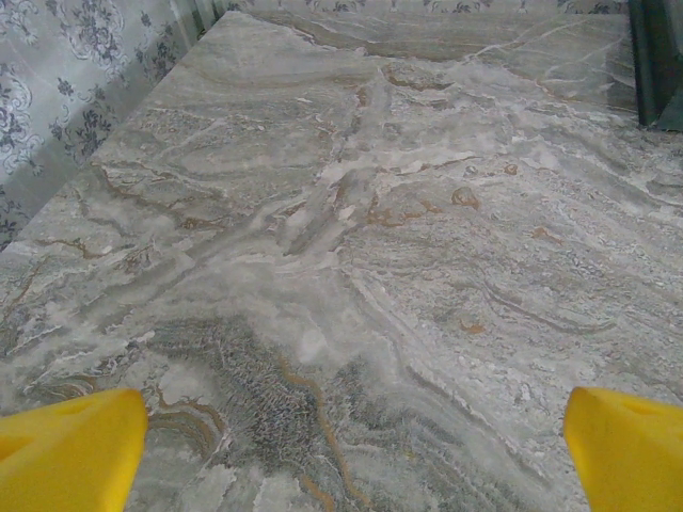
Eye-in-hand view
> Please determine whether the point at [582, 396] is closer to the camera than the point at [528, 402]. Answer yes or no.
Yes
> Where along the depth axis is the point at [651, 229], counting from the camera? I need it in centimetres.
The point at [651, 229] appears at a camera distance of 19.1 centimeters.
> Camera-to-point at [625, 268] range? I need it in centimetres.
The distance from the camera to the point at [625, 268] is 18.0 centimeters.
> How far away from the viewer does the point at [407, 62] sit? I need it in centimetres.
The picture puts the point at [407, 62] at a depth of 30.6 centimeters.
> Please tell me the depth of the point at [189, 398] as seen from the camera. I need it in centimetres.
The distance from the camera to the point at [189, 398] is 16.2 centimeters.
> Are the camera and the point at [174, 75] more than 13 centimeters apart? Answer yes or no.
Yes
